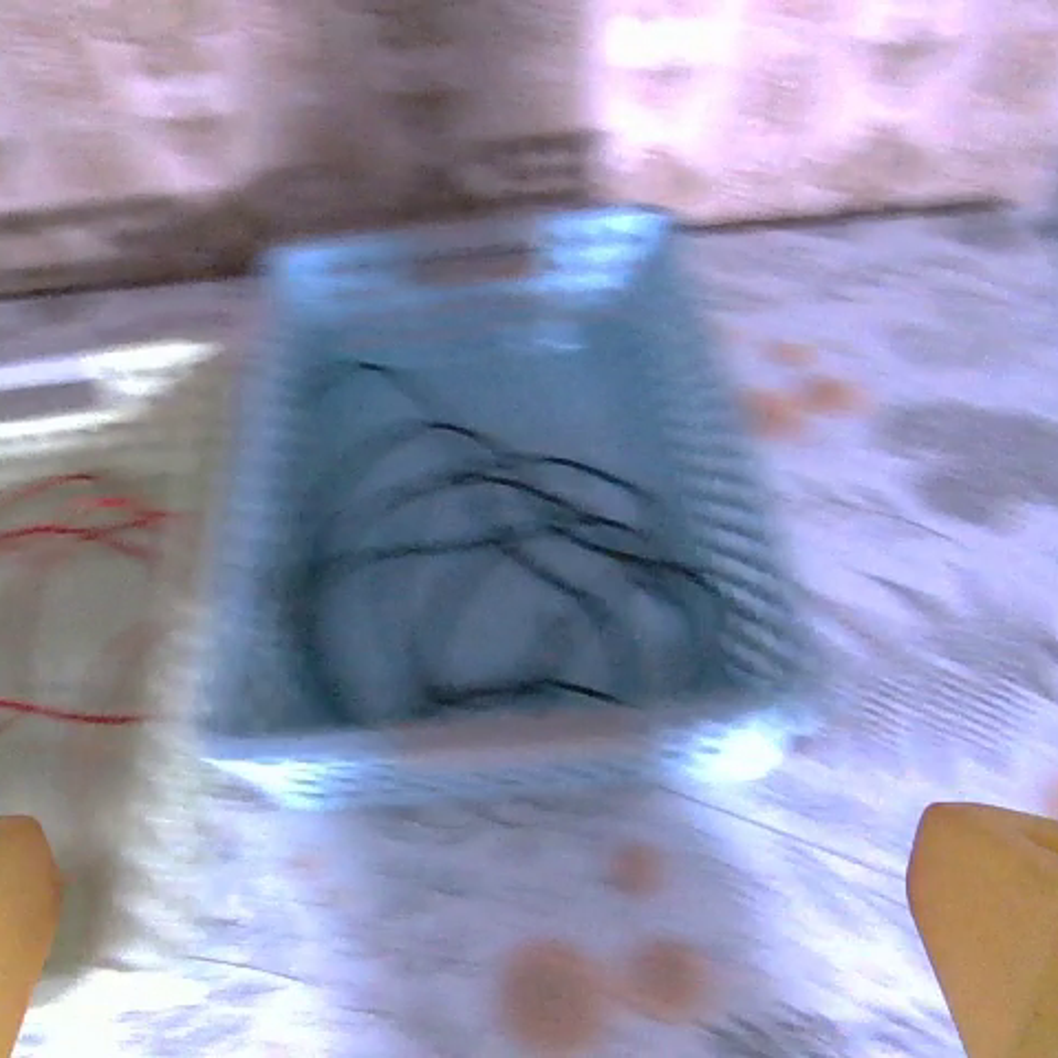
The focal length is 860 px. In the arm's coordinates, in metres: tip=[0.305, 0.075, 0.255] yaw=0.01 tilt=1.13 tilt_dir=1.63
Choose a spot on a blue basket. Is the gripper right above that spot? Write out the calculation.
Blue basket: pixel (549, 325)
Going straight down, the gripper lands: below the image
Gap right in the image: about 0.025 m
Gap up in the image: about 0.371 m
Image right, in the arm's axes = (cos(yaw), sin(yaw)) = (cos(0.01), sin(0.01)) = (1.000, 0.010)
Image up, in the arm's axes = (-sin(yaw), cos(yaw)) = (-0.010, 1.000)
Move = gap right * image right + gap up * image up = 0.025 * (1.000, 0.010) + 0.371 * (-0.010, 1.000) = (0.021, 0.371) m
Target = tip + move = (0.305, 0.075) + (0.021, 0.371) = (0.326, 0.446) m
Length of the move = sqrt(0.021^2 + 0.371^2) = 0.372 m
Lined up (within 0.02 m)? 0.372 >= 0.02, so no
